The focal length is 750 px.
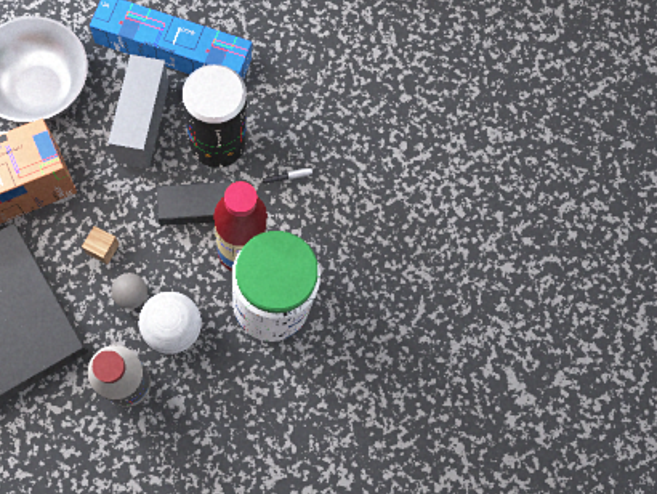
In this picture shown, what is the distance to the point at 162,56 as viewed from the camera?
0.90m

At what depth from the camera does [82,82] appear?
0.85 m

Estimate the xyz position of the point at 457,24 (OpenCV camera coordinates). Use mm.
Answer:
(154, -270, 978)

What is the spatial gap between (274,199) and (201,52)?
191 mm

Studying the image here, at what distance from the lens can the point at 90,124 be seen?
886 mm

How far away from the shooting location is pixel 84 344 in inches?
31.52

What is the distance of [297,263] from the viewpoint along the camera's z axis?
71.0 centimetres

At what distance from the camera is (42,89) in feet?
2.92

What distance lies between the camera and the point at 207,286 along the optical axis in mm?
843

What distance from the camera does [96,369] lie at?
2.229 feet

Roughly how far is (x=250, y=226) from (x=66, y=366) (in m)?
0.27

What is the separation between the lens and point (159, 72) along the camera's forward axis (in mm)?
857

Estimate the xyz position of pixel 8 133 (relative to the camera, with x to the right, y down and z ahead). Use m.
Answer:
(-0.346, -0.123, 0.795)

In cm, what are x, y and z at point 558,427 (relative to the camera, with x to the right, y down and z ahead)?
(24.7, 19.7, 84.1)
